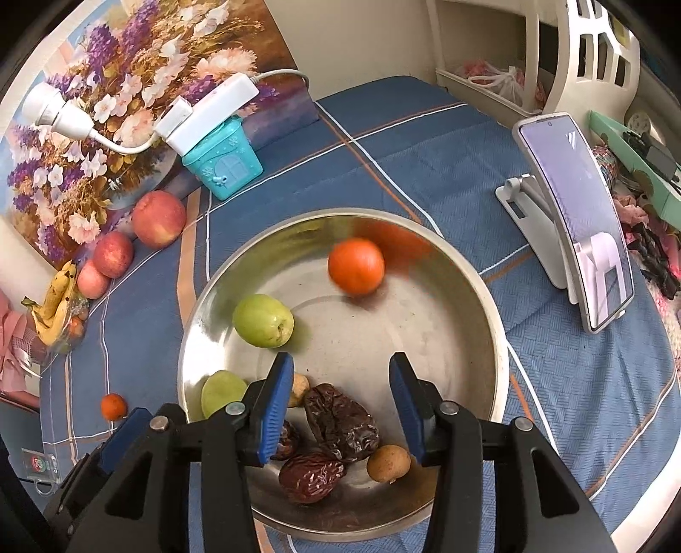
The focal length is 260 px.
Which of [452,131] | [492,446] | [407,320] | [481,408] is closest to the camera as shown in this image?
[492,446]

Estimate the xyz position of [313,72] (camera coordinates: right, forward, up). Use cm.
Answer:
(-4.4, 31.6, 36.4)

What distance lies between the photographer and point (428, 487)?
11.3 cm

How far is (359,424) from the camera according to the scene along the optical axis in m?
0.134

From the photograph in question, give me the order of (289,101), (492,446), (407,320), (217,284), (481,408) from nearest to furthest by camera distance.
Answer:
(492,446), (481,408), (407,320), (217,284), (289,101)

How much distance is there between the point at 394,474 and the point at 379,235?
16.2cm

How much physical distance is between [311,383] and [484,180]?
0.789 ft

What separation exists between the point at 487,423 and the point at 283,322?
5.54 inches

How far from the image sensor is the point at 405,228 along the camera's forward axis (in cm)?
17.5

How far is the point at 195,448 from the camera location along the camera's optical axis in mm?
61

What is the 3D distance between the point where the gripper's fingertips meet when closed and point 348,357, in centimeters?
5.3

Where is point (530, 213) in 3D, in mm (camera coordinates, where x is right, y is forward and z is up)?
(171, 180, 70)

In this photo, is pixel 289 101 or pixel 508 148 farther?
pixel 289 101

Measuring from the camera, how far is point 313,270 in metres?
0.214

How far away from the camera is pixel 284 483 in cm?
12.8

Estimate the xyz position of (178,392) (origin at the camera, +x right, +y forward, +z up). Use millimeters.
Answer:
(-129, 169, -81)

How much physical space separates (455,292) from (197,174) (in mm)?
297

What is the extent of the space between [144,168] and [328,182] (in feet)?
0.948

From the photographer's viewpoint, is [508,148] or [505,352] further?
[508,148]

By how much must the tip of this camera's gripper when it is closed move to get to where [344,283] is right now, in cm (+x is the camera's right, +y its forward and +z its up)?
(0.2, 4.5, 4.2)

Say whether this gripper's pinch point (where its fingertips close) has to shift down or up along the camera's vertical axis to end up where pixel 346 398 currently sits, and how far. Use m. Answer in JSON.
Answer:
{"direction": "down", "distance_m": 0.029}

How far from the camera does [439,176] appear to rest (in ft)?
0.738

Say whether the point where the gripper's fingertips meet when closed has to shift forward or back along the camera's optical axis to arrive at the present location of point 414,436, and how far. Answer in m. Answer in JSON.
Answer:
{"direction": "back", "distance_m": 0.058}

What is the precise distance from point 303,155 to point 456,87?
315mm

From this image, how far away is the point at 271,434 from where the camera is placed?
0.074 meters

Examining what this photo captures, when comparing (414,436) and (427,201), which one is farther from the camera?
(427,201)

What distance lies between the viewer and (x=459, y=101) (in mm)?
278
